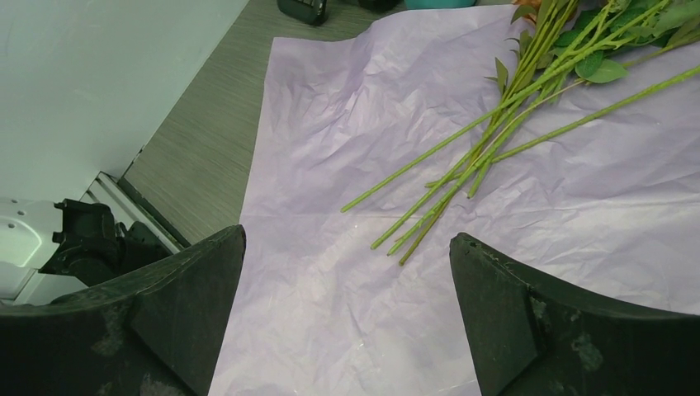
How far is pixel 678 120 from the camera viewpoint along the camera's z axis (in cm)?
30.2

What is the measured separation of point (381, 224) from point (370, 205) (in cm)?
2.9

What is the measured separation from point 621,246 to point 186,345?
314 mm

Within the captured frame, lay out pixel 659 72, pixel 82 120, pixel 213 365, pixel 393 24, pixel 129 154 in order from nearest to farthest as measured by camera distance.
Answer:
pixel 213 365 < pixel 659 72 < pixel 393 24 < pixel 82 120 < pixel 129 154

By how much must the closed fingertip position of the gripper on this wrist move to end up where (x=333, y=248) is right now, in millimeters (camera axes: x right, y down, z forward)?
(-19, 40, 260)

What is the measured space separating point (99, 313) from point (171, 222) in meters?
0.547

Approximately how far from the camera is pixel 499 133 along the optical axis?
1.161 ft

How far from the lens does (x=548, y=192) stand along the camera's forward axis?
0.323 metres

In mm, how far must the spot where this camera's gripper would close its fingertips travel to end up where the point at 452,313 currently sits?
222

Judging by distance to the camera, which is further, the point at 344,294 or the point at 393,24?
the point at 393,24

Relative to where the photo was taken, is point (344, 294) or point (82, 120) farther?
point (82, 120)

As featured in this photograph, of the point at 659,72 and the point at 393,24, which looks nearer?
the point at 659,72

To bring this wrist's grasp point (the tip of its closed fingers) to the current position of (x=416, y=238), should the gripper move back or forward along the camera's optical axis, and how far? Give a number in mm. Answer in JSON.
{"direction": "forward", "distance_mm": 221}

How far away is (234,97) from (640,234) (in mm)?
575

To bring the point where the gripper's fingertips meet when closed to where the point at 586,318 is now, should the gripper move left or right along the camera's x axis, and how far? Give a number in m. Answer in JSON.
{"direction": "right", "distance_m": 0.046}

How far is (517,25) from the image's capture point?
1.342ft

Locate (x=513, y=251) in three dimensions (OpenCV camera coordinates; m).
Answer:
(0.145, 0.047, 0.321)

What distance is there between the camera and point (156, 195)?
60.3cm

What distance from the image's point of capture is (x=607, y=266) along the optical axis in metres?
0.277

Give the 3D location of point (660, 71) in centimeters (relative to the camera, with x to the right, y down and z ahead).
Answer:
(28.5, -11.8, 32.6)

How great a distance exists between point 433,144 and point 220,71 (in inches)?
18.00

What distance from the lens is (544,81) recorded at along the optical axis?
0.341m

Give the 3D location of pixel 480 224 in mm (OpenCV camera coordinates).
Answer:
(124, 25, 344)

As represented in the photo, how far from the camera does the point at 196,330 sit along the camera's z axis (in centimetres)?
10.7

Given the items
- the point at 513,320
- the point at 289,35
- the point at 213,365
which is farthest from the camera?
the point at 289,35

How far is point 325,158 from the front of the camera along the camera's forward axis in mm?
468

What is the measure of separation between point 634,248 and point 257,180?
1.376 feet
